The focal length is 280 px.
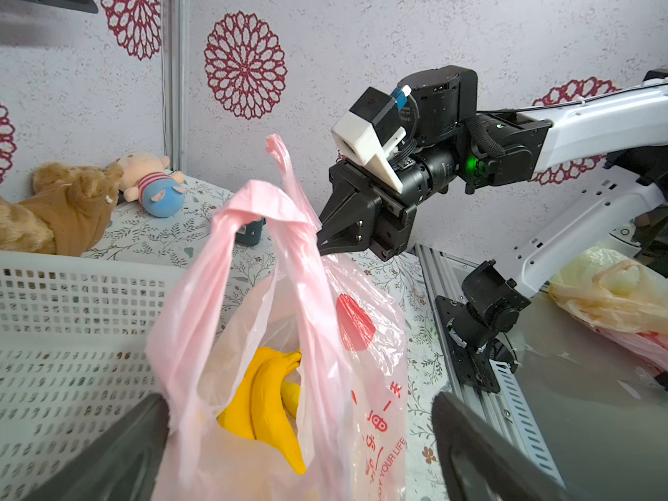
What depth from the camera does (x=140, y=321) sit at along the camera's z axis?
334 mm

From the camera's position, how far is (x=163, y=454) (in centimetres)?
8.5

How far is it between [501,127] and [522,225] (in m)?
0.534

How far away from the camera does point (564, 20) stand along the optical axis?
541 millimetres

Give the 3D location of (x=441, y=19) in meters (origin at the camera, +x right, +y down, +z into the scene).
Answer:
(0.204, -0.417, 0.559)

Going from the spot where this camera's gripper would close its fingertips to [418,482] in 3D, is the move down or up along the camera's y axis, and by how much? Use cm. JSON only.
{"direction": "down", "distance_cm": 20.5}

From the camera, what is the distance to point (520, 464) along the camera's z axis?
6.9 centimetres

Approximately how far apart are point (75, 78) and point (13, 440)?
495 mm

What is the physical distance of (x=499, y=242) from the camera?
0.781 m

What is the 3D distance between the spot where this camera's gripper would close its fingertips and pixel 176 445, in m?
0.043

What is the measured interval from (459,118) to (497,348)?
43.4 centimetres

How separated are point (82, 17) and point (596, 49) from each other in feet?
2.940

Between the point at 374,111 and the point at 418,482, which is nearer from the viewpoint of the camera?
the point at 374,111

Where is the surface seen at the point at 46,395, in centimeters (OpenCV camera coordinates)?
(-31.0, 14.6, 27.2)

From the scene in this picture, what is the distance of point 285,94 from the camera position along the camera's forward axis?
2.184 feet

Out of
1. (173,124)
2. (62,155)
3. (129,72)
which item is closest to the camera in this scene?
(62,155)

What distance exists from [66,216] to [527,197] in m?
0.897

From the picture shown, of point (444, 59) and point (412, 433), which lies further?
point (444, 59)

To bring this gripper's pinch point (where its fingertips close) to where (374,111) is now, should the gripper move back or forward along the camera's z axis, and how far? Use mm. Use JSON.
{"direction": "forward", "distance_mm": 117}

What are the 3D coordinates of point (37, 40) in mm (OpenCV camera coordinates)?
(-425, -283, 356)

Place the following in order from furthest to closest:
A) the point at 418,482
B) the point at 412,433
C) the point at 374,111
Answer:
the point at 412,433, the point at 418,482, the point at 374,111

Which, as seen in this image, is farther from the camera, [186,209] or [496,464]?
[186,209]

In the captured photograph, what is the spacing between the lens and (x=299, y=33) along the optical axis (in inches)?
23.51

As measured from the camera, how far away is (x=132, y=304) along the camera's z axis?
1.051 ft

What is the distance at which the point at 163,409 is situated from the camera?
87mm

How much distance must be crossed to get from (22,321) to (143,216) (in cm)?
29.0

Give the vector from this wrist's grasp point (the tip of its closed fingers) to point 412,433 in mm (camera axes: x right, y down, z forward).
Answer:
(111, 178, 290)
